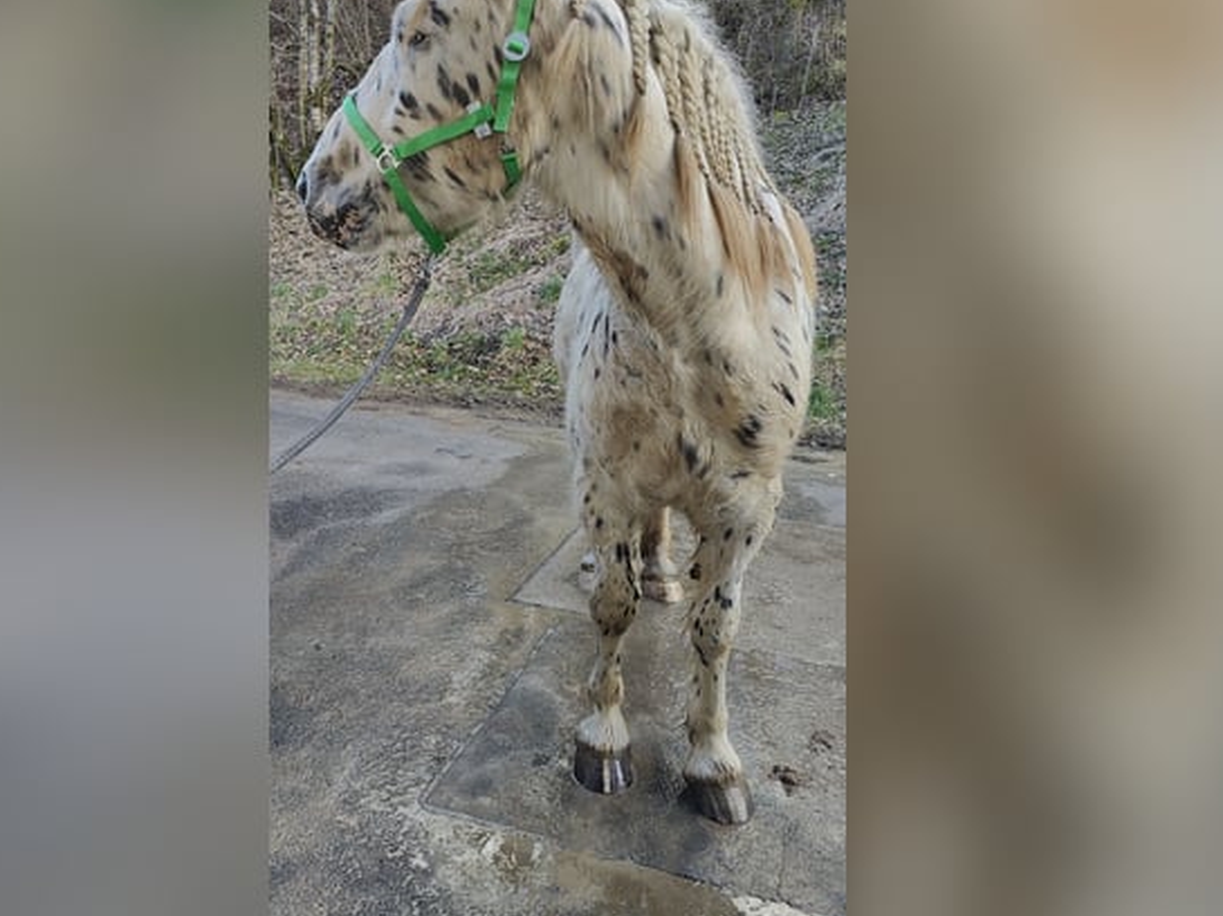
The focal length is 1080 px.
Compared to 4 centimeters, is the lead rope wider? (yes/no) -> no
Find the distance between the horse at (633,275) and the camera. -> 213 centimeters
Roughly how far is the horse at (633,275) from the lead rope at (366,378) in the actual scene? -> 56 centimeters
